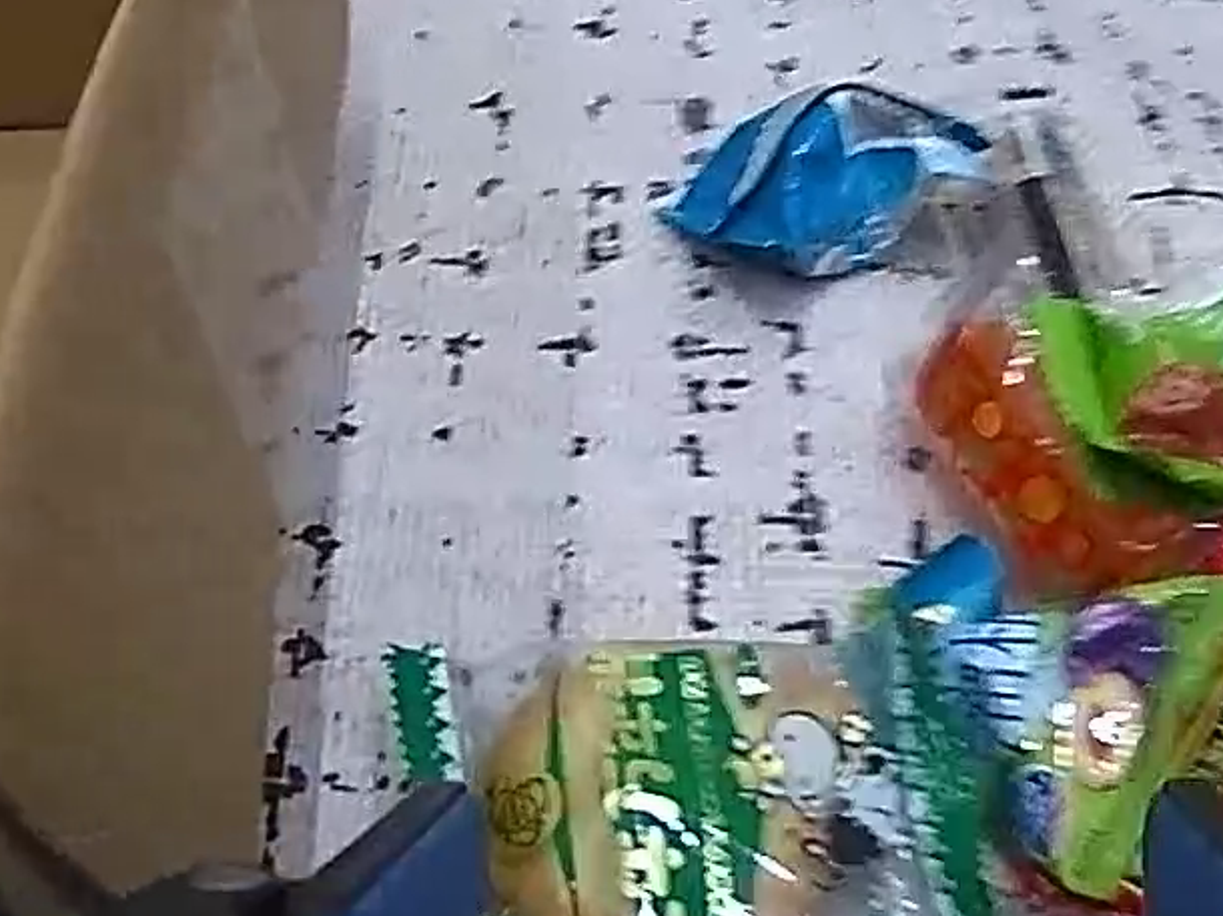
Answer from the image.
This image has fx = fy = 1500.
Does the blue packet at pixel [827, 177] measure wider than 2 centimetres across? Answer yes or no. yes
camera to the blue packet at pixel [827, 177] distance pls The range from the camera to the blue packet at pixel [827, 177] is 0.266 metres.
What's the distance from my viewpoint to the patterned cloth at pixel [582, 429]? The camera sees the patterned cloth at pixel [582, 429] at a depth of 0.253 metres.
